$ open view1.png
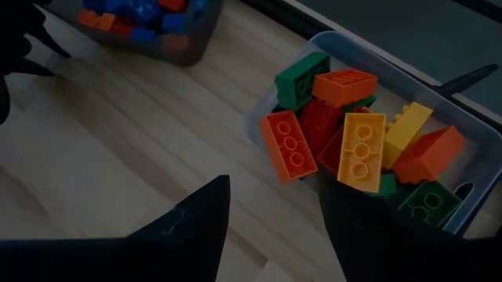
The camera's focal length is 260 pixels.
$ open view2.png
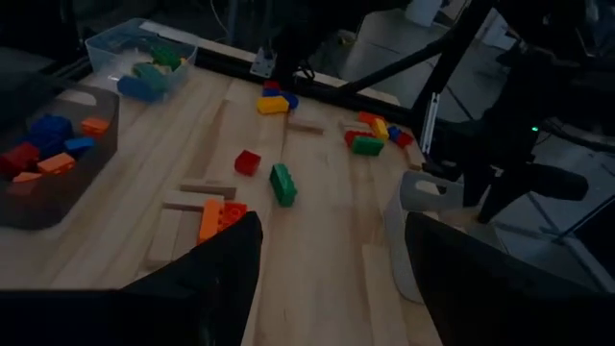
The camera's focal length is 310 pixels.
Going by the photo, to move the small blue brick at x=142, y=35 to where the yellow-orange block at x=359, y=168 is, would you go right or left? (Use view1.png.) right
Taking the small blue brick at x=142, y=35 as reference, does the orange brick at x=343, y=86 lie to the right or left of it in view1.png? right
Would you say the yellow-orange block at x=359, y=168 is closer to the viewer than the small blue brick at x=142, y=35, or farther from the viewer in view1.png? closer
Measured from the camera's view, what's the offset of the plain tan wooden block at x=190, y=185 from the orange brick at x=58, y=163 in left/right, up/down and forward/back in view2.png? 13.8cm right, 2.8cm down, 5.5cm forward
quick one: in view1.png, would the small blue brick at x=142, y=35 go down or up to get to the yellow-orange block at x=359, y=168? down
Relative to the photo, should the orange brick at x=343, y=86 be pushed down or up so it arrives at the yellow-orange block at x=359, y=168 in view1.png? down
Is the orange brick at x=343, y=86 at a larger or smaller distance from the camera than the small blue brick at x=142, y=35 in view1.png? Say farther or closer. closer
